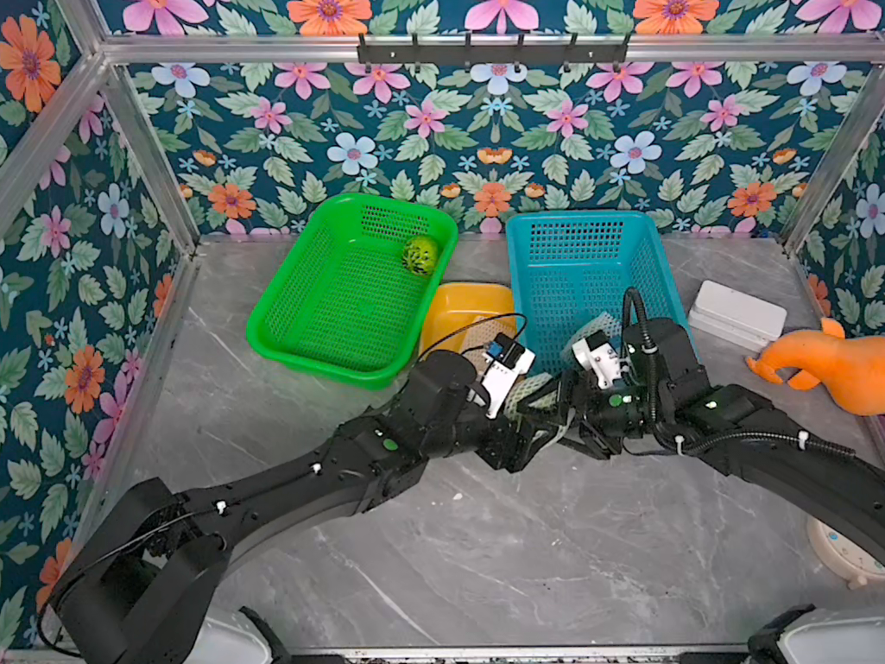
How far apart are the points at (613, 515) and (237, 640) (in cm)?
52.1
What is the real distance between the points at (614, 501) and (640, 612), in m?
0.147
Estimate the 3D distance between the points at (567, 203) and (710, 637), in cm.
74.3
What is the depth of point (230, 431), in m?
0.974
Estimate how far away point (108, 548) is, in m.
0.451
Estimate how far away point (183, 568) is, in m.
0.427
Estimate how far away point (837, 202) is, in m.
1.136
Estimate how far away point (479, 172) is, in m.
1.151
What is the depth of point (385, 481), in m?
0.608
